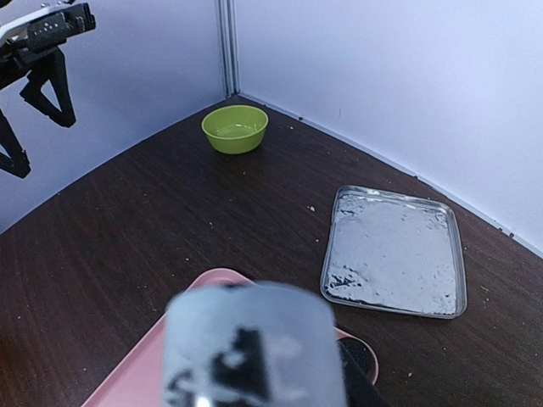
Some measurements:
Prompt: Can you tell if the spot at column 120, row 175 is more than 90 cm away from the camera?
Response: No.

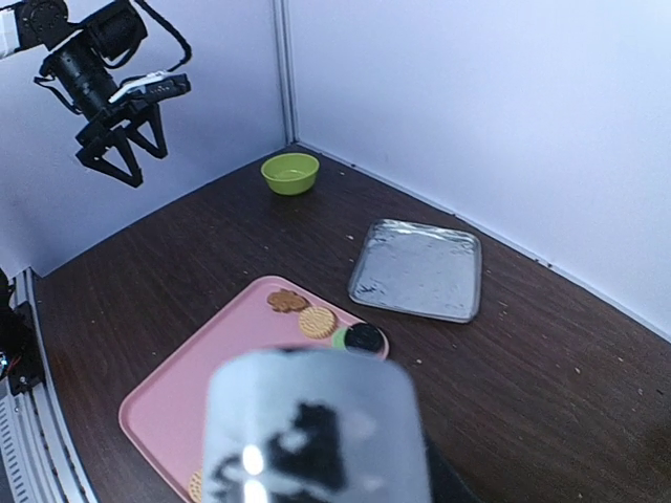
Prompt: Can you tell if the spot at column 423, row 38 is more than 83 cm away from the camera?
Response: No.

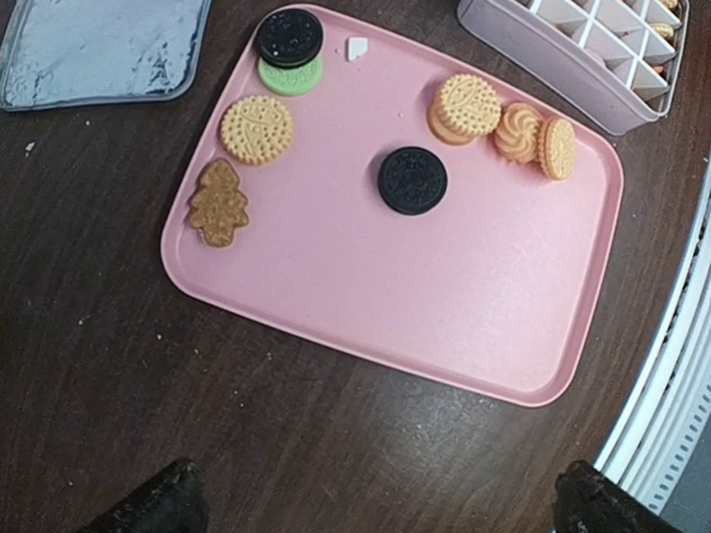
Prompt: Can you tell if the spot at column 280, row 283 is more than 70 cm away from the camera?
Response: No.

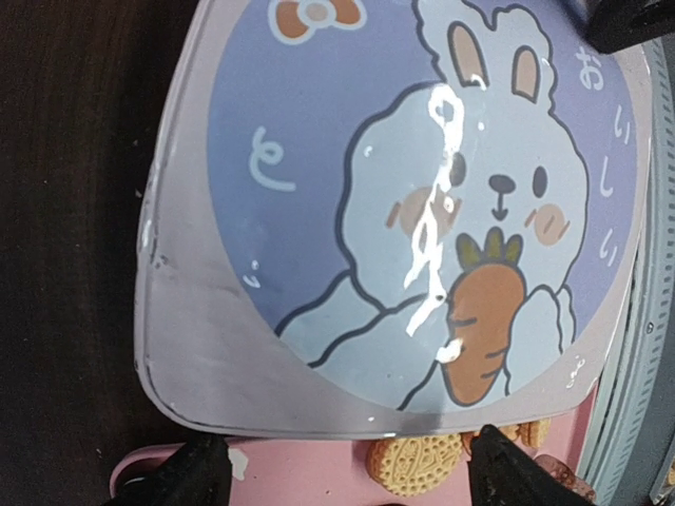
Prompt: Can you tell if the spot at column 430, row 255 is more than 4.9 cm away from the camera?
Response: Yes.

